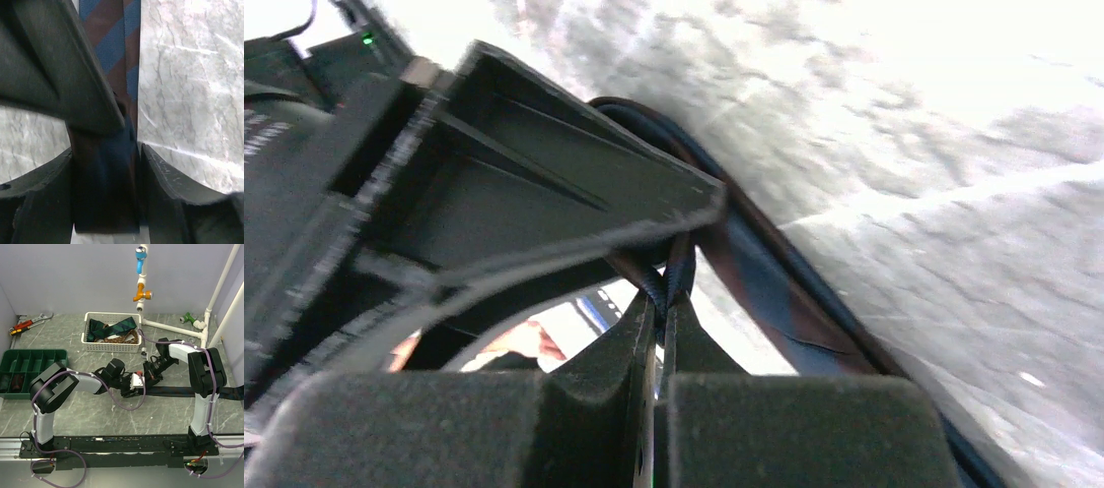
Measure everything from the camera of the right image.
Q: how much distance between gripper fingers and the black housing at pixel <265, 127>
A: About 121 mm straight-line.
